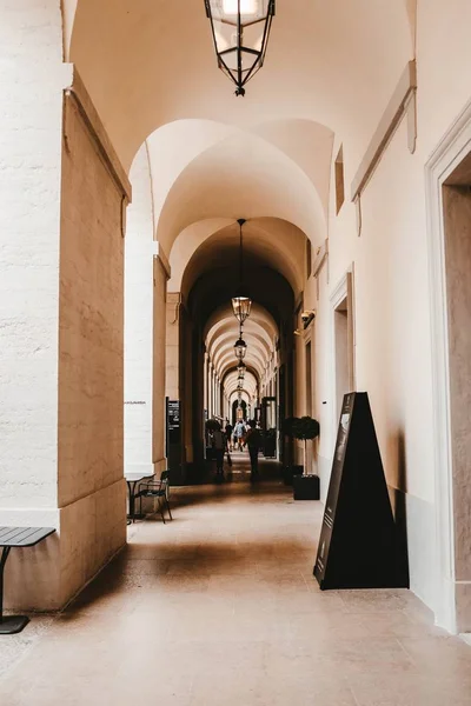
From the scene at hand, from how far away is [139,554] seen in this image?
23.9 ft

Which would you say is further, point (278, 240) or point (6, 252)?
point (278, 240)

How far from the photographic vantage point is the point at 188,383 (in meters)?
19.4

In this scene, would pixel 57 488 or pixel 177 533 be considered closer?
pixel 57 488

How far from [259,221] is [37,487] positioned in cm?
1100

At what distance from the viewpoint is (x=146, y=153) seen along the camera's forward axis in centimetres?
1041

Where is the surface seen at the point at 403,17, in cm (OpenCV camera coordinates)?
(130, -261, 552)

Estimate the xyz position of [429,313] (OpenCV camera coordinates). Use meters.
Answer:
(1.39, -0.28, 5.10)

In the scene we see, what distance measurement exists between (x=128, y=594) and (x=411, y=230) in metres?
3.65

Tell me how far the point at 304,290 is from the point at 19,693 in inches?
490

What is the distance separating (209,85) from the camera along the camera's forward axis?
8.15m

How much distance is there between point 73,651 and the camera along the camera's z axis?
4.25m

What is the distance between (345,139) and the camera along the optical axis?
8.45m

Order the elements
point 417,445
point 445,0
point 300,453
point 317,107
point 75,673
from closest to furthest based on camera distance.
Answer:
point 75,673 → point 445,0 → point 417,445 → point 317,107 → point 300,453

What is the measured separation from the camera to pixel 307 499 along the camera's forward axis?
12328 mm

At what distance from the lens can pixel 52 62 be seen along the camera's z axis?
553 cm

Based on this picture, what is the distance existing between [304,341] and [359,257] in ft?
23.5

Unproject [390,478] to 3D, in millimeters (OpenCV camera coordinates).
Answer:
(1436, 1163, 6590)

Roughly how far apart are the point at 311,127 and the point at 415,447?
5561 mm

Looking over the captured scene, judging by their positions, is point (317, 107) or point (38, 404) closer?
point (38, 404)

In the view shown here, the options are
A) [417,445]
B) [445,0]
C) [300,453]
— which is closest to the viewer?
[445,0]

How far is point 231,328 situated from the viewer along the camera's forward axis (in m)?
33.7

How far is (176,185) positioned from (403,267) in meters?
5.80
